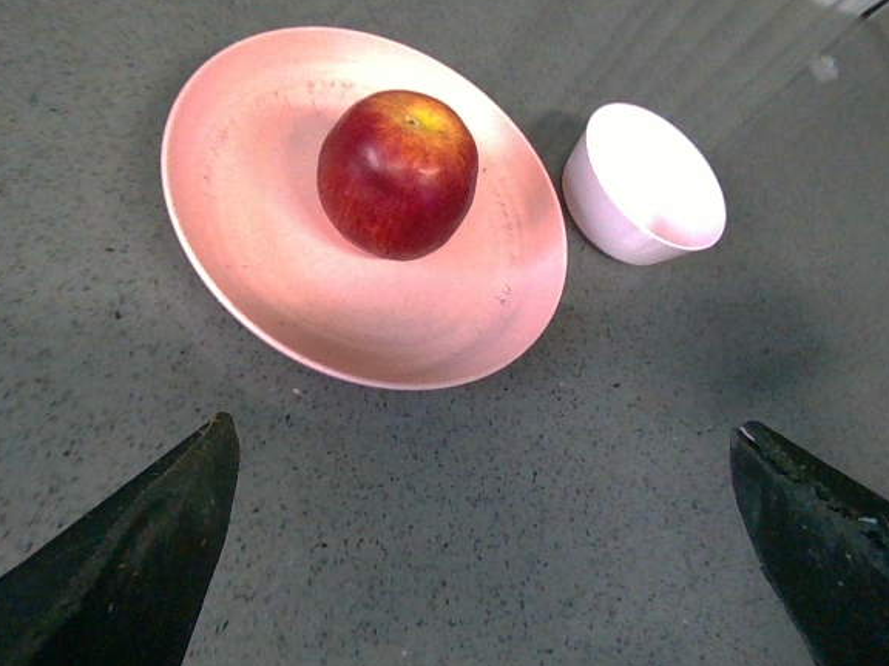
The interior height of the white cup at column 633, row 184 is 4.1 cm.
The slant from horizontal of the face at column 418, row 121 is 7°.
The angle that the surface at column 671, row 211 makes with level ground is 61°.
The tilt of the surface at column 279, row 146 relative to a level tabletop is 2°.
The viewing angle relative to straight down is 37°.
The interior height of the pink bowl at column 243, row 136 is 2.6 cm.
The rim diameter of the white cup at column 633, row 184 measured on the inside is 10.9 cm.
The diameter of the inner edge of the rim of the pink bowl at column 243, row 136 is 20.7 cm.
